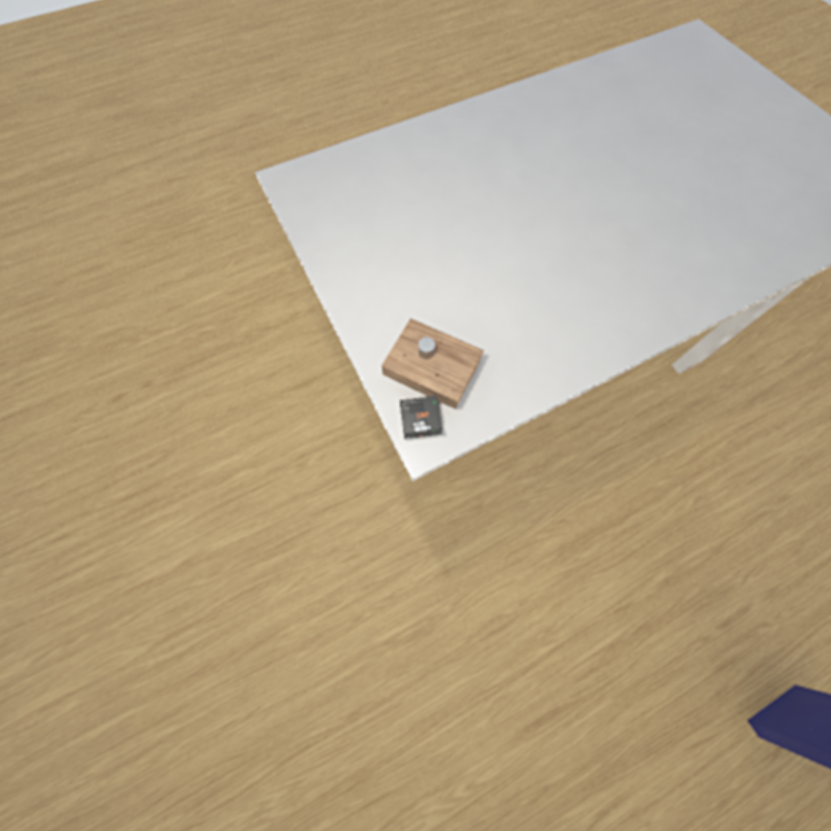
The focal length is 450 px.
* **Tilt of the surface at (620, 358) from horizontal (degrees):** 1
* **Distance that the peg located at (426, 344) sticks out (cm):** 4.1
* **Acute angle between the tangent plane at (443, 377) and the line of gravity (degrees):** 89
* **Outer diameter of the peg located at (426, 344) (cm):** 3.9
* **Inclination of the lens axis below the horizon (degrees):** 70
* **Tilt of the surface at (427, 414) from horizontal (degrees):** 0
